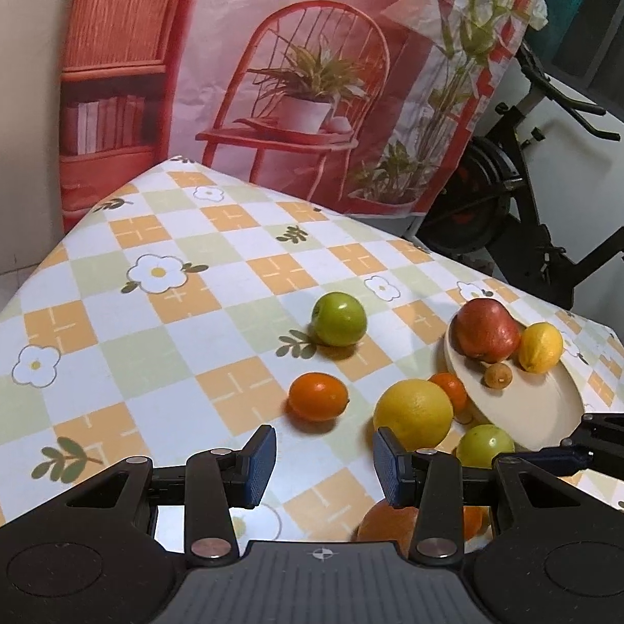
* **the orange located at <318, 397> width:** 4.2cm
* **distance from camera to the orange located at <318, 397>:** 25.9cm
* **true distance the exercise bike located at <472, 216> to the orange located at <318, 397>:** 134.1cm
* **the cream plate located at <540, 410> depth:** 36.9cm
* **which nearer the lemon located at <415, 408> vs the exercise bike located at <472, 216>:** The lemon
